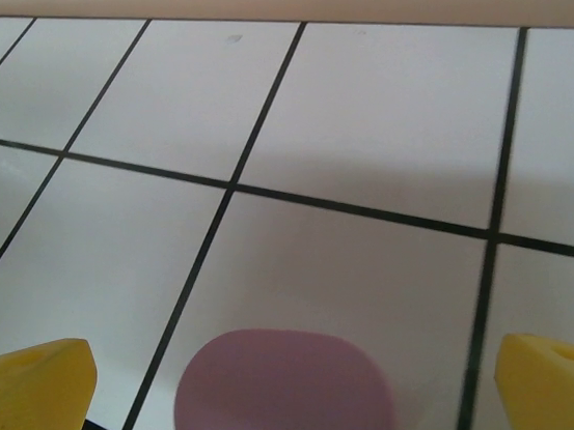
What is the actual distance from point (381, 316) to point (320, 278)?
2.4 cm

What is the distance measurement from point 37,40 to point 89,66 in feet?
0.202

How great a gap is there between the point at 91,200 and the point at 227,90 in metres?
0.082

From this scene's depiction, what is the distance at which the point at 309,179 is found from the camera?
0.163 meters

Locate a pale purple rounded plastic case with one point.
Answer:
(283, 390)

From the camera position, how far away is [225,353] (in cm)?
12.2

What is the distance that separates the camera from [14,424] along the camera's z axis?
6.9 centimetres

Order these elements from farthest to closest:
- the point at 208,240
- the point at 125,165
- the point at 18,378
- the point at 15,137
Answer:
the point at 15,137 > the point at 125,165 > the point at 208,240 > the point at 18,378

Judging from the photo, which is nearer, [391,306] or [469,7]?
[391,306]

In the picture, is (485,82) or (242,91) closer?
(485,82)

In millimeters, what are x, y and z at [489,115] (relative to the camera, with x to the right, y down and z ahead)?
(77, -38, 155)

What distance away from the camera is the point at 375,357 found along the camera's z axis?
0.128m

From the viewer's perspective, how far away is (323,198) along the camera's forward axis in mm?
157

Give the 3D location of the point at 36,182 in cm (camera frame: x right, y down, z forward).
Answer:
(-12.5, -1.6, 20.2)

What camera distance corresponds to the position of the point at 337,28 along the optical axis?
0.646ft

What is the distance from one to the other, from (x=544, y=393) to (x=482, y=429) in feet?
0.144

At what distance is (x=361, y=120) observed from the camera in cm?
16.9

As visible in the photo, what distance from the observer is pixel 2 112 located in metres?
0.237
